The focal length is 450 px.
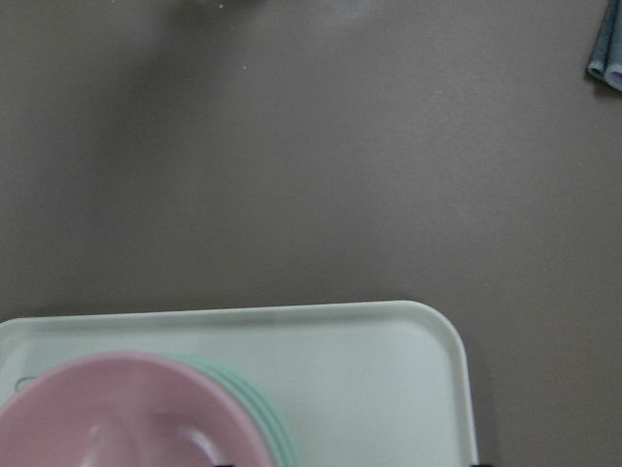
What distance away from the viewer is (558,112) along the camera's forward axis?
12.29 inches

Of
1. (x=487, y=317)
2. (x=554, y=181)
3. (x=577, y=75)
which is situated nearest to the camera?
(x=487, y=317)

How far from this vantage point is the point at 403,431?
0.852ft

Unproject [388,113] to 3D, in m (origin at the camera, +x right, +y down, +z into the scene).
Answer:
(0.054, -0.085, 0.322)

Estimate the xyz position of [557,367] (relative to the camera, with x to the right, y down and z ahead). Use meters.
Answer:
(0.145, 0.080, 0.265)

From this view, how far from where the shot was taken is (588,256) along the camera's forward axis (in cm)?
28.2

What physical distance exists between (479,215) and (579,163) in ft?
0.255

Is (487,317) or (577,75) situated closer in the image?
(487,317)

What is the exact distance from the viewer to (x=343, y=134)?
319mm

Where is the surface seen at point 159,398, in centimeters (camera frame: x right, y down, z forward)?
(-7.4, 8.0, 21.7)

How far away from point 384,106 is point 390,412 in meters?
0.205

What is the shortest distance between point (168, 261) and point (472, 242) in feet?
0.658

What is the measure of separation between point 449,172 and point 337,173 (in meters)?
0.076

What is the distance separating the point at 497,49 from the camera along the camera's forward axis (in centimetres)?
33.1

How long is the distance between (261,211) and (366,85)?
122 millimetres

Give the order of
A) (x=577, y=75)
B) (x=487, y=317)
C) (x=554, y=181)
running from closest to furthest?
1. (x=487, y=317)
2. (x=554, y=181)
3. (x=577, y=75)

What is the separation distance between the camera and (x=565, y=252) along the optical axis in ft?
0.931

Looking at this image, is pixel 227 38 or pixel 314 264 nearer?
pixel 314 264

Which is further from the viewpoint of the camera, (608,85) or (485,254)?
(608,85)

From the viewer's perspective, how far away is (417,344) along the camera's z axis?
273 mm

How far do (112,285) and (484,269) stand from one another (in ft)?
0.796

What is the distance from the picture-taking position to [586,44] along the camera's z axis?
32.6 cm

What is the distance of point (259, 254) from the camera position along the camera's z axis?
29.8 centimetres
